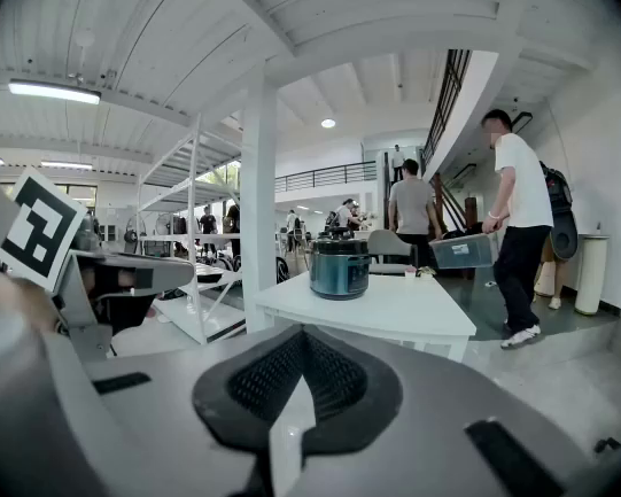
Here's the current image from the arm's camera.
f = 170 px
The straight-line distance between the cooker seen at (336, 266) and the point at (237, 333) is 4.8 feet.
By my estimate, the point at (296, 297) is 2.3 feet from the camera.
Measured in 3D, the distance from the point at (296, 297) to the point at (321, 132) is 25.2 feet.
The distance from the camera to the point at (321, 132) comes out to 21.1 feet.
